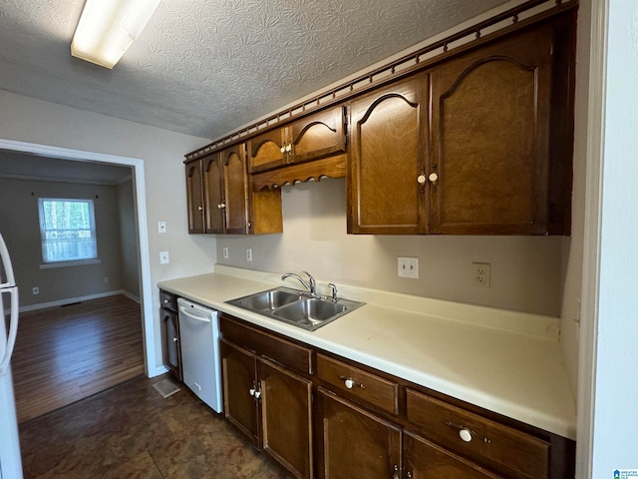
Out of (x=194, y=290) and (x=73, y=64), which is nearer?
(x=73, y=64)

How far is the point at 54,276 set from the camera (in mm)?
4770

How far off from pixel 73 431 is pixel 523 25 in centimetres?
329

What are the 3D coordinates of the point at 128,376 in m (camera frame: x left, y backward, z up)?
(1.79, -2.47, -1.29)

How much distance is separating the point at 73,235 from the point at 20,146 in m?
4.16

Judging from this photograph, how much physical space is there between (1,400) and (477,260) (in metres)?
2.30

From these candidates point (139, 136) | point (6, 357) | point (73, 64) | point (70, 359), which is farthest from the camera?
point (70, 359)

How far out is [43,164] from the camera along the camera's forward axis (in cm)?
366

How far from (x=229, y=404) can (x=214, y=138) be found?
8.24ft

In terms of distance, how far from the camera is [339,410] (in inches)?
45.7

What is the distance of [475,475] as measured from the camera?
2.69ft

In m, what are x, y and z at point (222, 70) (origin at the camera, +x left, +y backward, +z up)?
(0.58, -1.58, 1.01)

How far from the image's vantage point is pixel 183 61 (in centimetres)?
148

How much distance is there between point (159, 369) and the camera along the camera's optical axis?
2.51 meters

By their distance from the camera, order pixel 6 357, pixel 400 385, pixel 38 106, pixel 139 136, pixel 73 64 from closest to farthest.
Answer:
pixel 400 385 < pixel 6 357 < pixel 73 64 < pixel 38 106 < pixel 139 136

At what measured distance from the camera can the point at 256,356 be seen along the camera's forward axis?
1.51 metres

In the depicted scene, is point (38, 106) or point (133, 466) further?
point (38, 106)

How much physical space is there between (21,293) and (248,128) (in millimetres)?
5475

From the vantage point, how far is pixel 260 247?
7.97 ft

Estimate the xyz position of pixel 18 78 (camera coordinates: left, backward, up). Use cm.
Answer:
(185, -162, 99)

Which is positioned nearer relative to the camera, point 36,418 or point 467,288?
point 467,288

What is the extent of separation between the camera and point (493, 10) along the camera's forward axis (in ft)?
3.88

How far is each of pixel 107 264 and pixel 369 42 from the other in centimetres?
631
